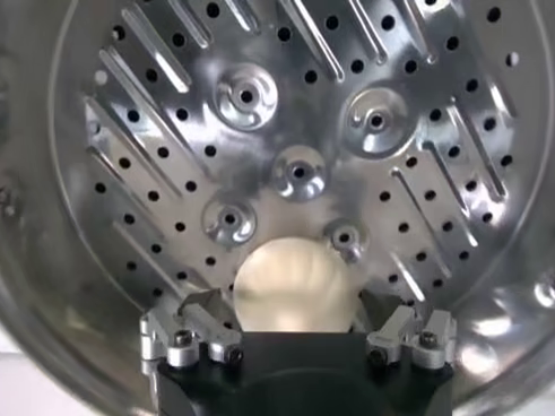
Compute the depth difference, the spot at x=8, y=362 minus the spot at x=20, y=74.
A) 0.537 metres
B) 0.958 metres
C) 0.301 metres
D) 1.708 metres
C

Could you figure out which of the spot at x=14, y=146 and the spot at x=495, y=240 is farther away?
A) the spot at x=495, y=240
B) the spot at x=14, y=146
A

Roughly how far is the spot at x=184, y=23 from the perforated tray at x=294, y=114 in the actual scene?
A) 0.109 metres
B) 0.156 metres
C) 0.053 metres
D) 0.076 metres
D

The spot at x=230, y=80 — depth?
A) 0.390 metres
B) 0.207 metres
C) 0.110 metres
B

How far is the perforated tray at x=294, y=114 from where the picture was taken?
A) 0.112 metres
B) 0.408 metres
C) 0.777 metres
D) 0.214 metres
D

Give the depth of the spot at x=184, y=23 relative to the camera.
A) 0.097 metres
B) 0.195 metres
B

how far between the spot at x=14, y=146 and the spot at x=20, y=74
A) 0.010 metres
B) 0.035 metres
C) 0.005 metres
D) 0.019 metres
B

Tell me the distance between the camera and the spot at x=83, y=102.
A) 0.205 metres
B) 0.370 metres
A

